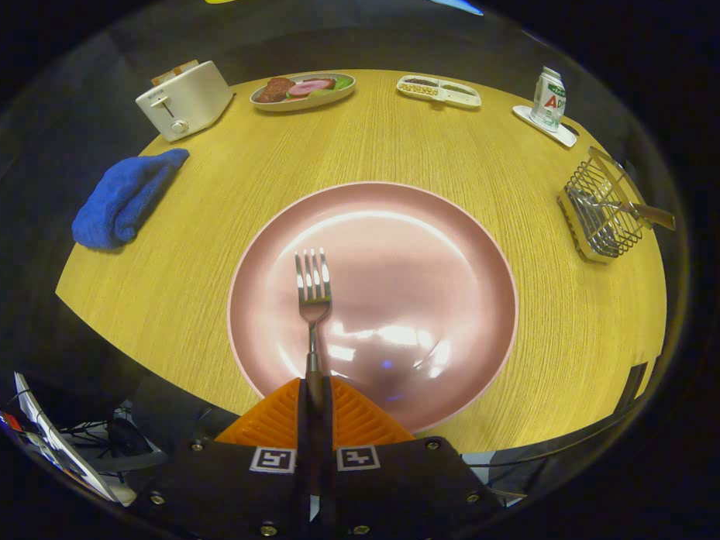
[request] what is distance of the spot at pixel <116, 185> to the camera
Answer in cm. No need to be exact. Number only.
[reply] 21
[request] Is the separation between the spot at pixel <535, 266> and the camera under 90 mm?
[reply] Nope
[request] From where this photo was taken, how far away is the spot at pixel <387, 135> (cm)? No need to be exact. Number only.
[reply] 29
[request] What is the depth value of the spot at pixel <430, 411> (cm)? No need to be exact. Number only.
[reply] 13
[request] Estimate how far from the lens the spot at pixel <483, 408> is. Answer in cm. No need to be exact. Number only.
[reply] 14
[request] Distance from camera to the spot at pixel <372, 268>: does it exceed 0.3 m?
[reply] Nope
